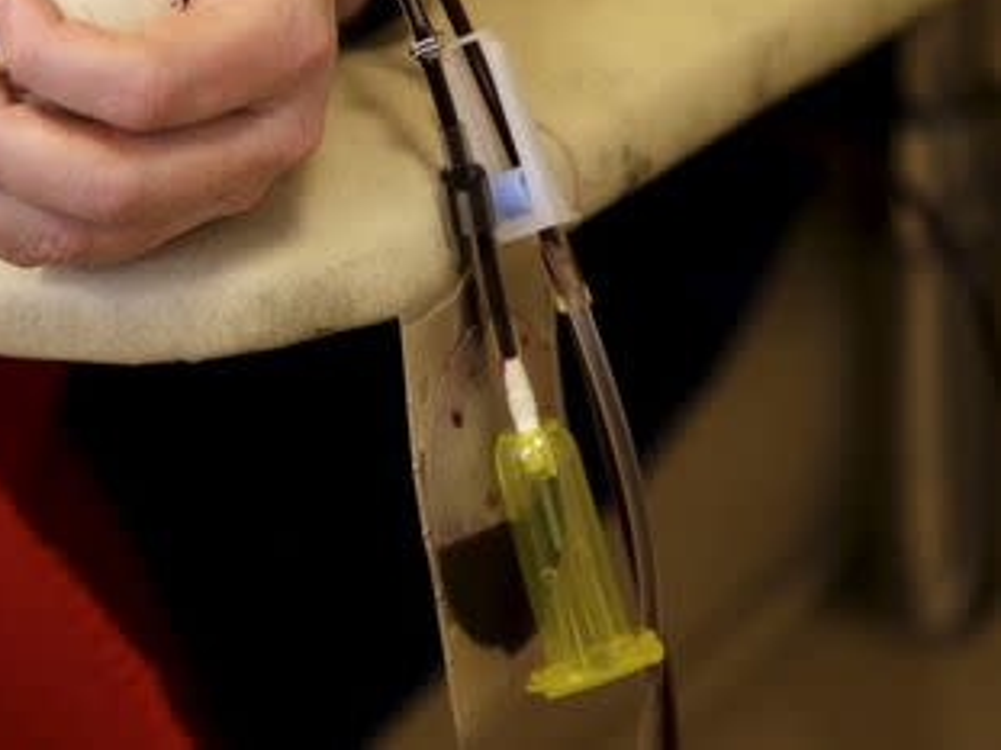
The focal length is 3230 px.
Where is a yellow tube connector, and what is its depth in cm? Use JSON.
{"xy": [568, 568], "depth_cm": 75.5}
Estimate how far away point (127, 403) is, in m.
0.95
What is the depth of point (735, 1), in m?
0.82
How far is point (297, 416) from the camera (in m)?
0.98
